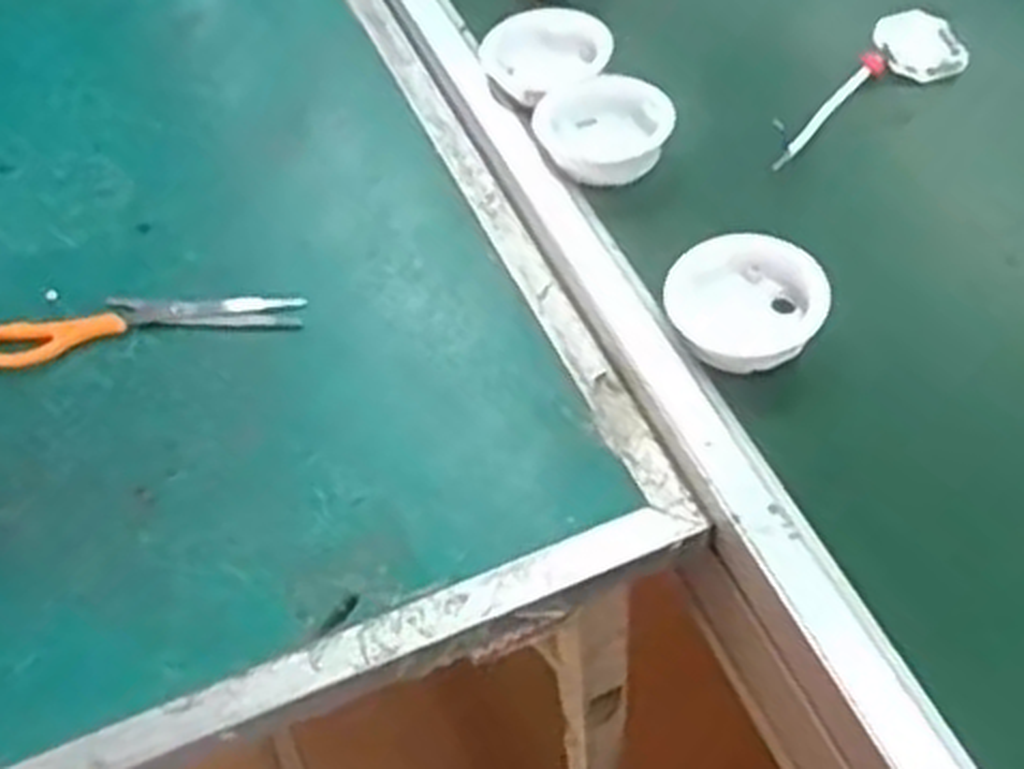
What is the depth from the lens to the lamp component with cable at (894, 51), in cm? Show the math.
Opposite edges: (772, 165), (970, 60)
True span across the view ≈ 12.3 cm
Apparent span = √((970 − 772)² + (165 − 60)²) = 224 px
Focal length ≈ 1230 px
Depth = focal length × true span / apparent span = 1230 × 12.3 / 224 = 67.5 cm
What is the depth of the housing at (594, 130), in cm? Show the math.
Opposite edges: (531, 124), (675, 124)
True span across the view ≈ 7.8 cm
Apparent span = 675 − 531 = 144 px
Depth = focal length × true span / apparent span = 1230 × 7.8 / 144 = 66.6 cm
